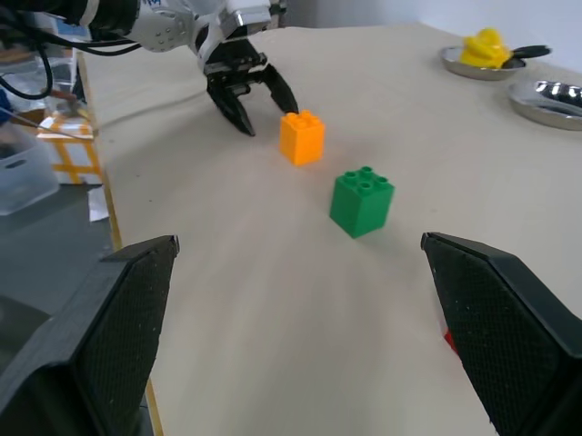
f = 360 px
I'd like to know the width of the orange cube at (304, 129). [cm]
4.2 cm
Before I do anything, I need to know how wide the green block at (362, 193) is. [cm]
4.2 cm
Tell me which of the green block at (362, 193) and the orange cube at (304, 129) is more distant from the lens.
the orange cube
